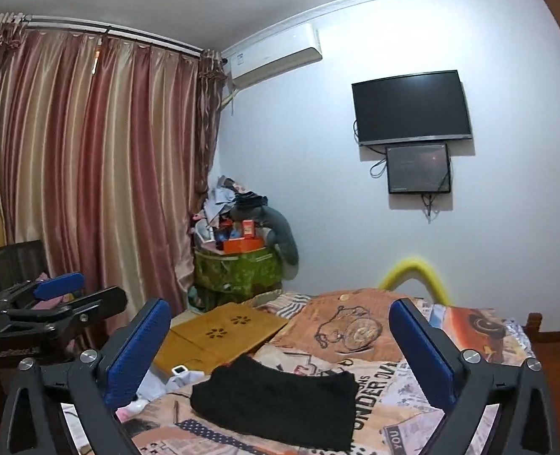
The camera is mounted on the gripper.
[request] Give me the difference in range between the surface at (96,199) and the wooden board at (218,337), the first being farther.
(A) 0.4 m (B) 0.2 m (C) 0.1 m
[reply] A
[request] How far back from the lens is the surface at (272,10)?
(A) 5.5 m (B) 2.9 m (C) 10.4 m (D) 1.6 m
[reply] D
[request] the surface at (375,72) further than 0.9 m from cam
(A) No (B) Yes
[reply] B
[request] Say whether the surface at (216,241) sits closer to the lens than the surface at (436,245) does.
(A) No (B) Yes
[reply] A
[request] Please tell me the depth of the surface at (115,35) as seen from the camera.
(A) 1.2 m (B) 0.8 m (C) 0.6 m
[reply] A
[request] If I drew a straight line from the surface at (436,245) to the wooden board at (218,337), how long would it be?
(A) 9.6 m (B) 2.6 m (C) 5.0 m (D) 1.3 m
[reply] D
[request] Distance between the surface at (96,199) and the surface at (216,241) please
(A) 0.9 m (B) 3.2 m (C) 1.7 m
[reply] A
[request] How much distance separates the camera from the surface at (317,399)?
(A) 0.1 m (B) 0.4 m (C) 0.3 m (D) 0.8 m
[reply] B
